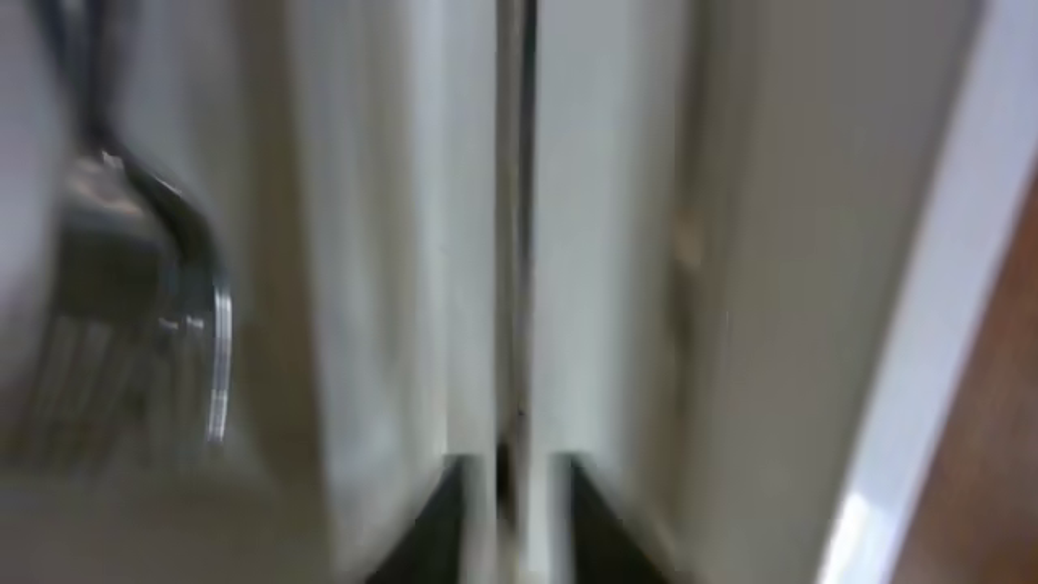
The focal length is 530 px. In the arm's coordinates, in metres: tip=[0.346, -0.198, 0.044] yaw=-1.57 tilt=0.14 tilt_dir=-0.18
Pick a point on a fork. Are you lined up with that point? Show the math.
Fork: pixel (140, 325)
Where the gripper would land: (512, 362)
Error right in the picture ~ -0.089 m
Error up in the picture ~ 0.014 m
Picture right, in the arm's axes = (cos(yaw), sin(yaw)) = (cos(-1.57), sin(-1.57)) = (0.001, -1.000)
Picture up, in the arm's axes = (-sin(yaw), cos(yaw)) = (1.000, 0.001)
Move = error right * picture right + error up * picture up = -0.089 * (0.001, -1.000) + 0.014 * (1.000, 0.001) = (0.014, 0.089) m
New position = tip + move = (0.346, -0.198) + (0.014, 0.089) = (0.360, -0.109) m
Distance to move = sqrt(0.014**2 + 0.089**2) = 0.090 m
Lined up (within 0.02 m)? 0.090 >= 0.02, so no
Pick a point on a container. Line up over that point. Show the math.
Container: pixel (779, 244)
Where the gripper would land: (512, 362)
Error right in the picture ~ 0.069 m
Error up in the picture ~ 0.032 m
Picture right, in the arm's axes = (cos(yaw), sin(yaw)) = (cos(-1.57), sin(-1.57)) = (0.001, -1.000)
Picture up, in the arm's axes = (-sin(yaw), cos(yaw)) = (1.000, 0.001)
Move = error right * picture right + error up * picture up = 0.069 * (0.001, -1.000) + 0.032 * (1.000, 0.001) = (0.032, -0.069) m
New position = tip + move = (0.346, -0.198) + (0.032, -0.069) = (0.378, -0.267) m
Distance to move = sqrt(0.032**2 + (-0.069)**2) = 0.076 m
Already lined up (within 0.02 m)? 0.076 >= 0.02, so no
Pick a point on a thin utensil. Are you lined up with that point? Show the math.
Thin utensil: pixel (518, 244)
Where the gripper would land: (512, 362)
Error right in the picture ~ 0.002 m
Error up in the picture ~ 0.032 m
Picture right, in the arm's axes = (cos(yaw), sin(yaw)) = (cos(-1.57), sin(-1.57)) = (0.001, -1.000)
Picture up, in the arm's axes = (-sin(yaw), cos(yaw)) = (1.000, 0.001)
Move = error right * picture right + error up * picture up = 0.002 * (0.001, -1.000) + 0.032 * (1.000, 0.001) = (0.032, -0.002) m
New position = tip + move = (0.346, -0.198) + (0.032, -0.002) = (0.378, -0.200) m
Distance to move = sqrt(0.032**2 + (-0.002)**2) = 0.032 m
Lined up (within 0.02 m)? 0.032 >= 0.02, so no
